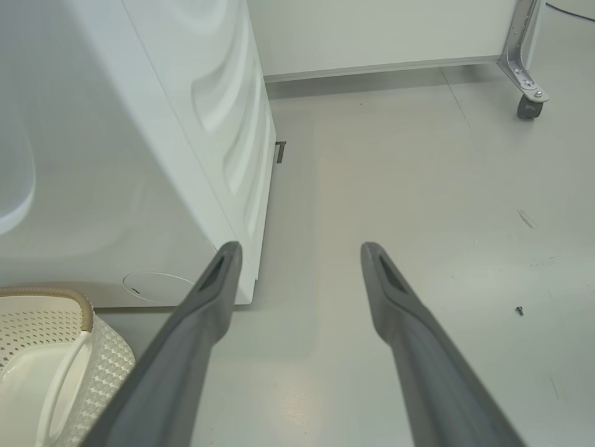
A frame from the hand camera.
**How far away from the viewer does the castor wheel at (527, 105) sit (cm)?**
~73.1 centimeters

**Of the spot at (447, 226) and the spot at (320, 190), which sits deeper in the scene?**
the spot at (320, 190)

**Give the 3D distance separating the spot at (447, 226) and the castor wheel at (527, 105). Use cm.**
~40.5 centimeters

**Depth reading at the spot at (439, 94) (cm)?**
~87.7 centimeters

